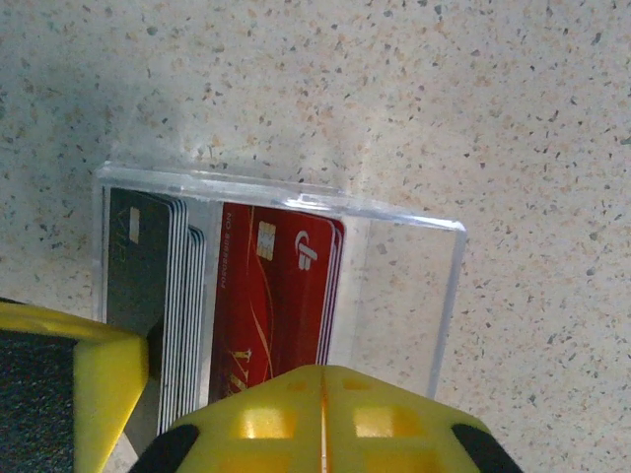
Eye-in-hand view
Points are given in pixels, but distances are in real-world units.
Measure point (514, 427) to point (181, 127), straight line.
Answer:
20.9 centimetres.
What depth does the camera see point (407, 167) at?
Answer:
16.1 centimetres.
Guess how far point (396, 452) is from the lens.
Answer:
5.7 centimetres.
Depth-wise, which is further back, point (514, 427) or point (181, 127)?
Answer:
Point (514, 427).
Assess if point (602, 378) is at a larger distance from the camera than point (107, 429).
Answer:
Yes.
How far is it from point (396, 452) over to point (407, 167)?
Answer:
12.3 centimetres.
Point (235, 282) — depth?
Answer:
12.3 centimetres.
